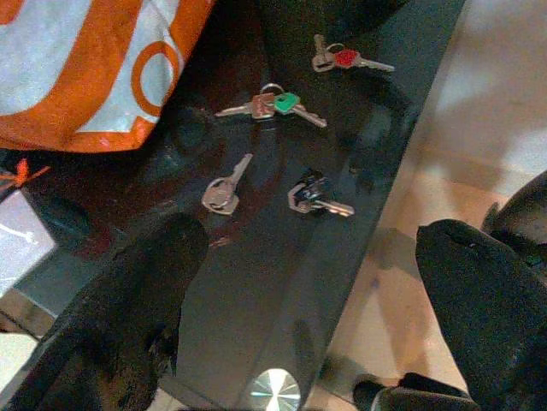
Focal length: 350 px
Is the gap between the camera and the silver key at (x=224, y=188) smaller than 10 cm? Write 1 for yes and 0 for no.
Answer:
0
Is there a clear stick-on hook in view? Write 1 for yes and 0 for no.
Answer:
0
